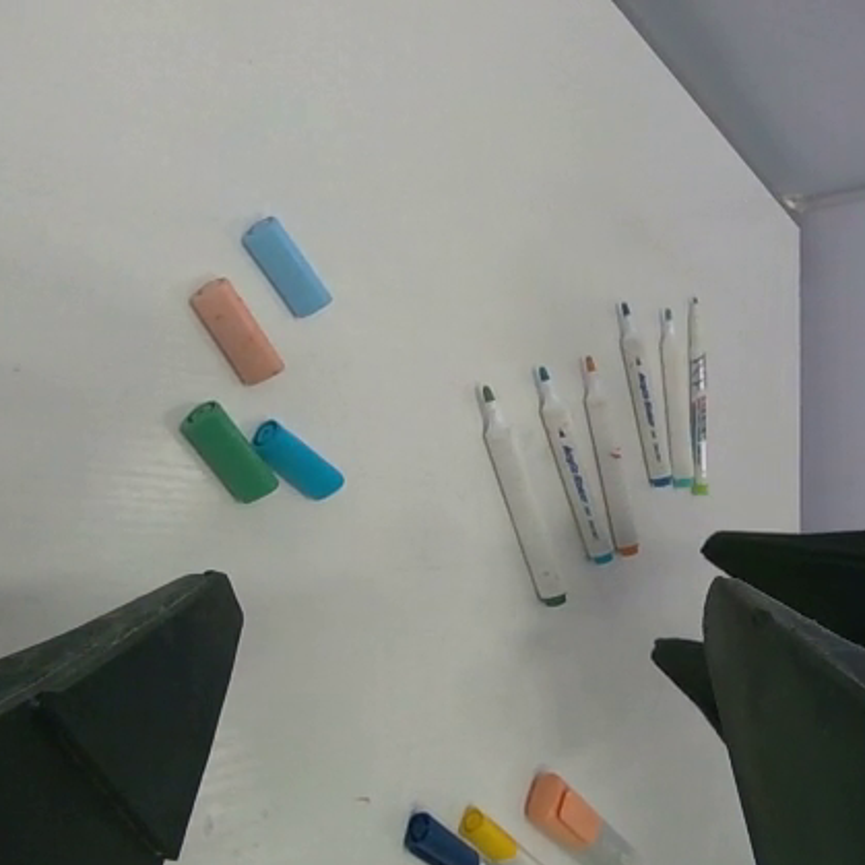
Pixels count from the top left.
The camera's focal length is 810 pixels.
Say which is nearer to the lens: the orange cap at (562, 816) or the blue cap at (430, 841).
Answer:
I'd say the blue cap.
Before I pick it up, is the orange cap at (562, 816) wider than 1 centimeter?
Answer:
Yes.
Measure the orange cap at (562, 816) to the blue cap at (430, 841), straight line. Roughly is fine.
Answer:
Just about 4 inches.
